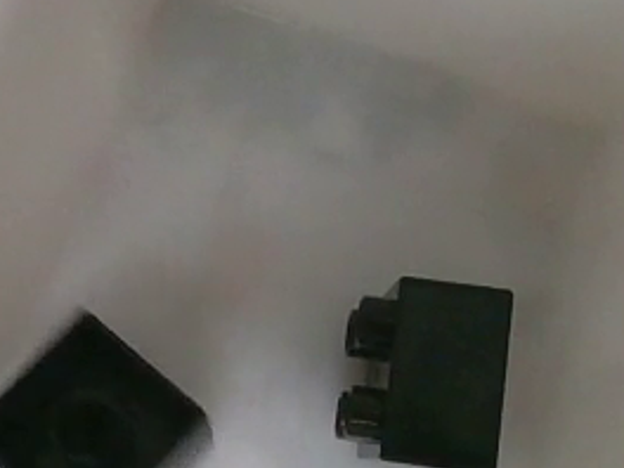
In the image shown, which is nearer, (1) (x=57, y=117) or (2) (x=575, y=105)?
(1) (x=57, y=117)

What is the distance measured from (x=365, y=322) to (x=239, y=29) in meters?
0.073

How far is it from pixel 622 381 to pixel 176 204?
0.095m

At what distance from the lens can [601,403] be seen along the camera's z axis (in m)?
0.147

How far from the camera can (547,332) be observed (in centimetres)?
18.9

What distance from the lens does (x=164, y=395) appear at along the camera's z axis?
0.164 m

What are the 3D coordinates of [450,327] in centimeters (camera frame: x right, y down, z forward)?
(2.3, 1.6, 16.0)

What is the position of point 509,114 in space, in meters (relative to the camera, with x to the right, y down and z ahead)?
(0.040, -0.024, 0.202)

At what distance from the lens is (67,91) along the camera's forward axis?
0.162 m

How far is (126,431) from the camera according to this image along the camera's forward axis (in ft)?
0.531

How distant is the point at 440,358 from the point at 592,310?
0.094 feet

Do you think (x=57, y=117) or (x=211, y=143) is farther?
(x=211, y=143)

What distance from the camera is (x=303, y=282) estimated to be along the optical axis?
19.3 centimetres

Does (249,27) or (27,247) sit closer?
(27,247)

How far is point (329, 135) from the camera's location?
200 millimetres

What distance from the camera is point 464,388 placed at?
0.517ft

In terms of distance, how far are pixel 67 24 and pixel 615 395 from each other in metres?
0.103

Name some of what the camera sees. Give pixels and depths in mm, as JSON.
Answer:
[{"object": "blurred black lego", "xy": [88, 431], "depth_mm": 161}]
